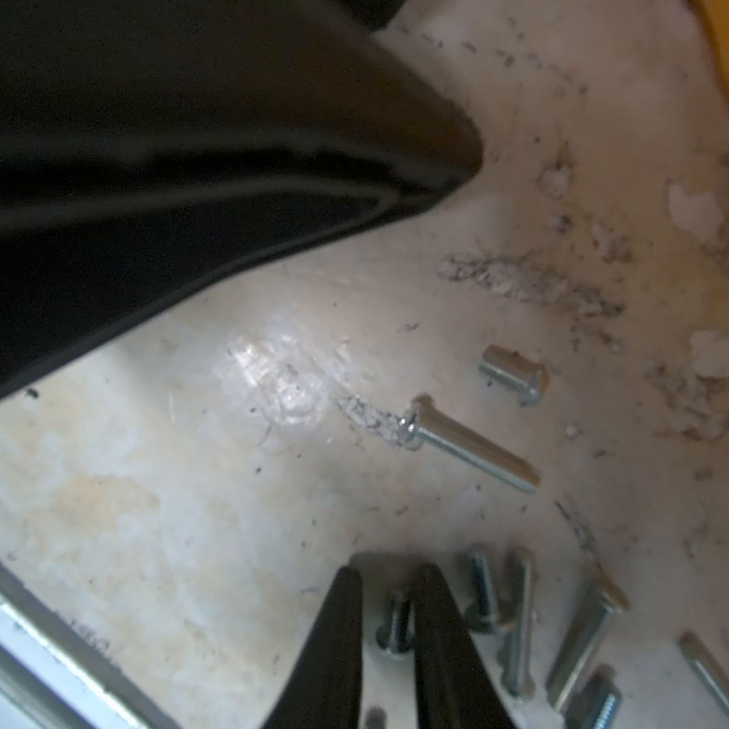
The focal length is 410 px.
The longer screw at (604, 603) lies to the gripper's right.
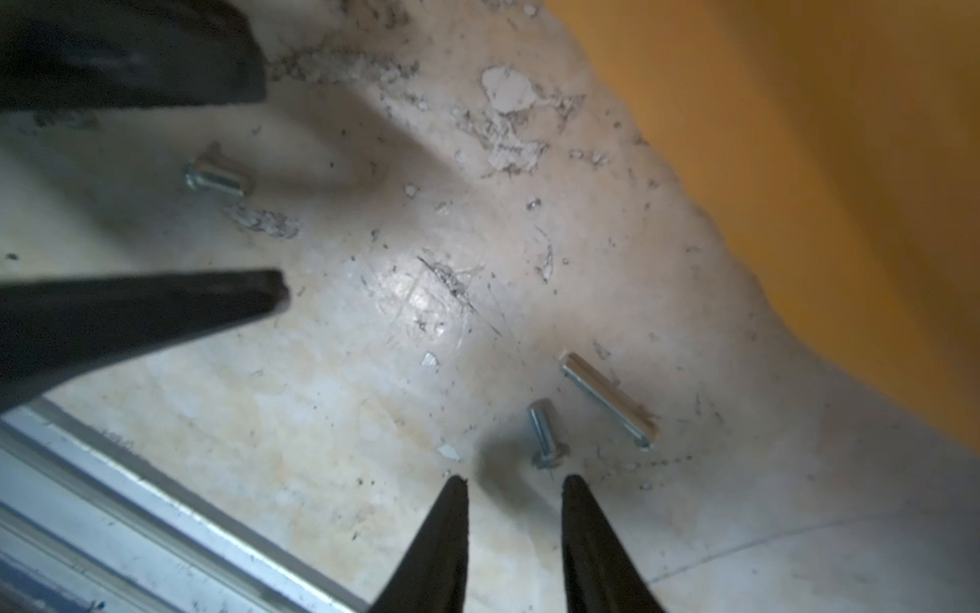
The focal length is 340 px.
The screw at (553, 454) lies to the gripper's right.
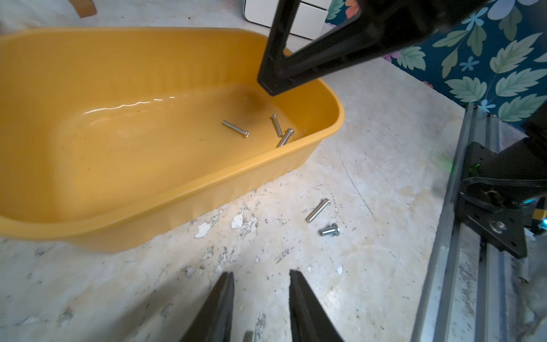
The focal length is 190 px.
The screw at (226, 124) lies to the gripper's left.
